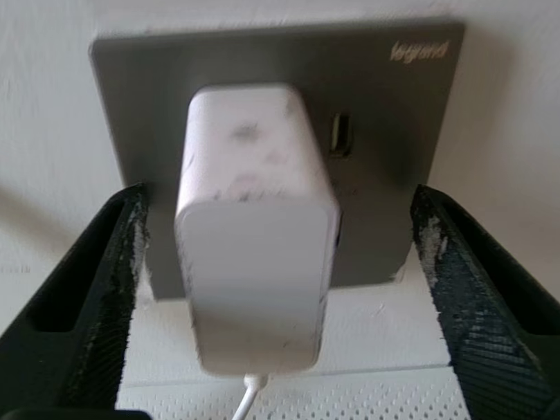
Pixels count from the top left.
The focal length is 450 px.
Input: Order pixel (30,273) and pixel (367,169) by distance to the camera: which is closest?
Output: Pixel (367,169)
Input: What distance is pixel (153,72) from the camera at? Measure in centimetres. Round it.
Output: 10 centimetres
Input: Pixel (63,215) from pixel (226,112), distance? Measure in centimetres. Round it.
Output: 7 centimetres
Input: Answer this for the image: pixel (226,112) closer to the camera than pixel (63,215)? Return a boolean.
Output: True
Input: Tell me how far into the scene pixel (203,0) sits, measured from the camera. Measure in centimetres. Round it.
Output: 10 centimetres
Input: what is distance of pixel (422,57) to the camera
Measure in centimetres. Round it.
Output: 11 centimetres
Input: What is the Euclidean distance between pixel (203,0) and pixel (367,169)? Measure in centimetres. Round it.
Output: 6 centimetres
